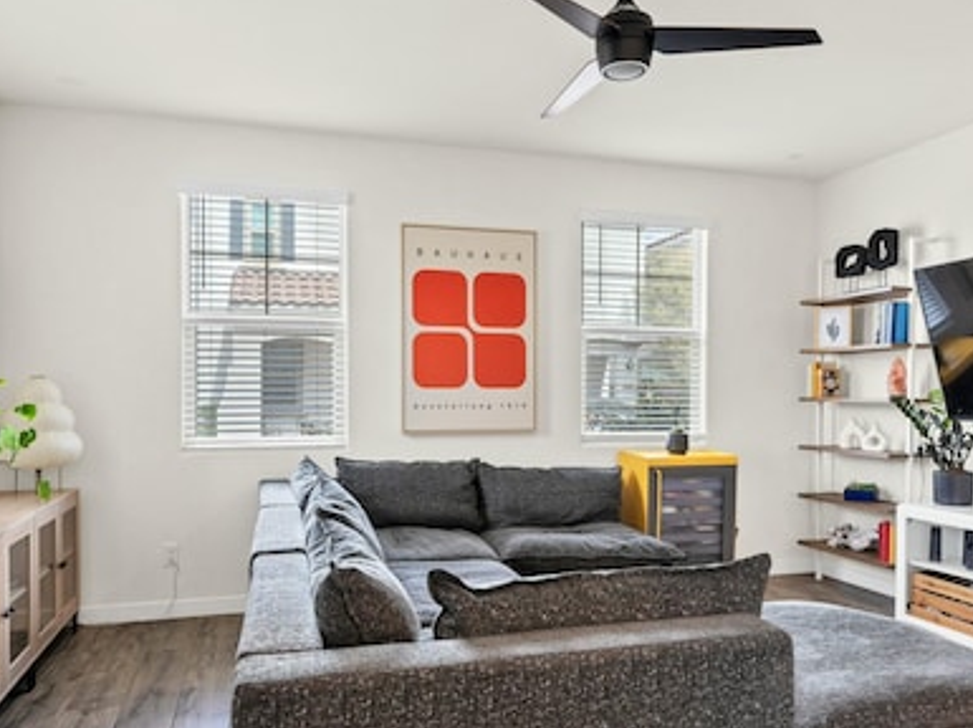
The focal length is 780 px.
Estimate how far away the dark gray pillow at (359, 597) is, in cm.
163.1
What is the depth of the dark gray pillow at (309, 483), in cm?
362.0
